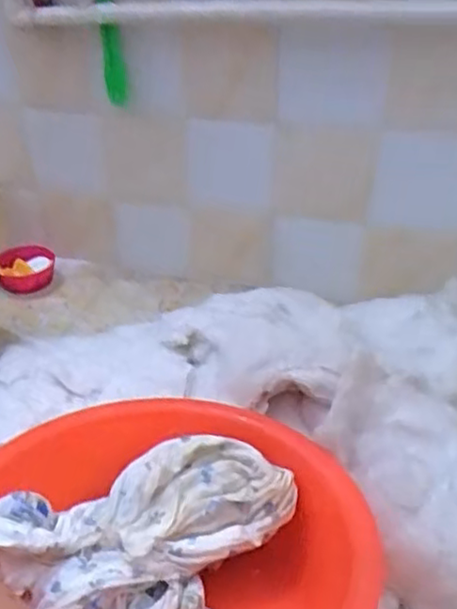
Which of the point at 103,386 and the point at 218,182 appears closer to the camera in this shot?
the point at 103,386

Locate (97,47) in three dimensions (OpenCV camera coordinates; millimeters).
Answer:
(-189, -358, 1021)

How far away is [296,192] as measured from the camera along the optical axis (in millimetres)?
1412

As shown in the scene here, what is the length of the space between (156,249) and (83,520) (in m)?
0.64

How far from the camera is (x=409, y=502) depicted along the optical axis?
644mm

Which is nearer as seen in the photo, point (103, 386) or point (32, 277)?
point (103, 386)

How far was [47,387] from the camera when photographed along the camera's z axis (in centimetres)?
84.1

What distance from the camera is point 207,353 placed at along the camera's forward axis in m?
0.84

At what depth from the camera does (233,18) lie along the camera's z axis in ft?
3.40

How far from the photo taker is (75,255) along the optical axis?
49.41 inches

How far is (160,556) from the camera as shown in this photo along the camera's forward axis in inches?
25.41

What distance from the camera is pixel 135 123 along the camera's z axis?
3.600ft

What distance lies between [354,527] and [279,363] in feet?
0.74

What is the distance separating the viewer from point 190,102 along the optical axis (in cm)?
128.8

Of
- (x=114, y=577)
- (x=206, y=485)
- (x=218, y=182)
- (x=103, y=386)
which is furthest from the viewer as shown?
(x=218, y=182)

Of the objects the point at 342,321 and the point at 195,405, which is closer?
the point at 195,405

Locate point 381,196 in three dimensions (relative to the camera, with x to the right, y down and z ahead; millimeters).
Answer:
(267, -183, 1288)

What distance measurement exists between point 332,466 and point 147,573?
206mm

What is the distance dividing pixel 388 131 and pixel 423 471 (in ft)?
2.04

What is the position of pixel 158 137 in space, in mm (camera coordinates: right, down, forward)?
(-110, -249, 1088)

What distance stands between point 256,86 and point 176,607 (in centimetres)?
83.2

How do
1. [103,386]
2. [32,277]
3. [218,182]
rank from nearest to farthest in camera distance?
[103,386] < [32,277] < [218,182]

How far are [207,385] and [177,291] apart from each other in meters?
0.43
